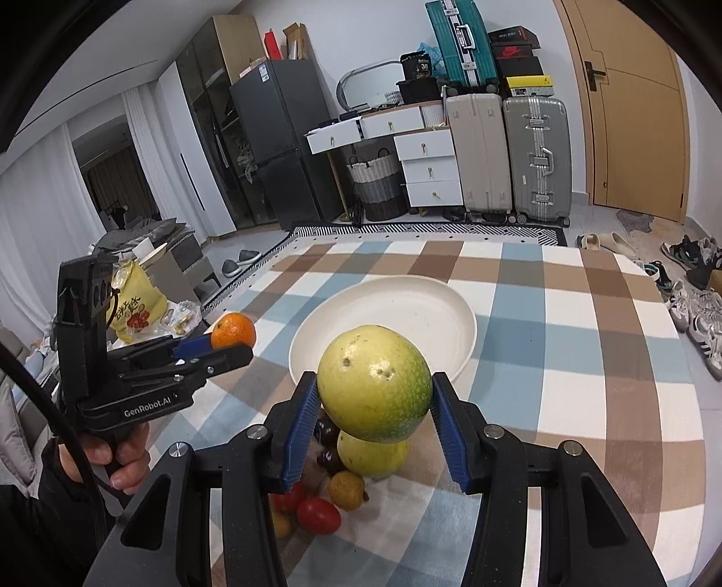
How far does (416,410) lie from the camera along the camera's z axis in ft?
0.338

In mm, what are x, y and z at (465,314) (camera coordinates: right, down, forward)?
(93, 2, 275)

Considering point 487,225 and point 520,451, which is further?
point 487,225

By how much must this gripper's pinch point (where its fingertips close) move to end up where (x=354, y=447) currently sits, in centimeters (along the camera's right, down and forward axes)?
(-1.4, 5.1, 3.6)

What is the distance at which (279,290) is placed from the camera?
469 mm

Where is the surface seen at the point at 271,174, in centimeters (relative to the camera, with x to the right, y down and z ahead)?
(-87.5, -116.5, 201.1)

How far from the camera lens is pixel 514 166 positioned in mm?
1229

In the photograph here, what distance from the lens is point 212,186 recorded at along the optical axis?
253.9cm

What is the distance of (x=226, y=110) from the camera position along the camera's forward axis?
181.8 cm

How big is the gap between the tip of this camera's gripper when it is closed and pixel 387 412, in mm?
32

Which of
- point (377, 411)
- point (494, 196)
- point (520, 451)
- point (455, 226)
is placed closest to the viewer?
point (520, 451)

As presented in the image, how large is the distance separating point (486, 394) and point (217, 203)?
344.5cm

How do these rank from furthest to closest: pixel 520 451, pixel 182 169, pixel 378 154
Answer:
pixel 182 169 → pixel 378 154 → pixel 520 451

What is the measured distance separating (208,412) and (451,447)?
1.026 feet

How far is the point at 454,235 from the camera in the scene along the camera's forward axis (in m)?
1.485

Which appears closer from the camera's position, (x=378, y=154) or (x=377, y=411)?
(x=377, y=411)

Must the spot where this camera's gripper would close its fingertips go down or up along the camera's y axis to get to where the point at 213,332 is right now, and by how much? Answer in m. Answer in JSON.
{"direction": "up", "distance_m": 0.020}

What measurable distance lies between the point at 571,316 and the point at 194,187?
12.313 ft

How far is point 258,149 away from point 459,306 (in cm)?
236.5

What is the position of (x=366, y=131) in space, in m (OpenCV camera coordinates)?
(-0.056, -1.129, 1.467)

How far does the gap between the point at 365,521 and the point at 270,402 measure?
166 mm

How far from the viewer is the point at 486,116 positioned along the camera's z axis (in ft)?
3.635

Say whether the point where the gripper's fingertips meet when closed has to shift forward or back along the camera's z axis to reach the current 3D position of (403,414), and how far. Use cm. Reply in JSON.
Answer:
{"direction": "back", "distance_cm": 3.0}

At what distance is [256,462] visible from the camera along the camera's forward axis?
0.215 feet

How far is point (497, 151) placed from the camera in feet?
4.023

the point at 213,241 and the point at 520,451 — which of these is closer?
the point at 520,451

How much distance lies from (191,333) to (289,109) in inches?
70.68
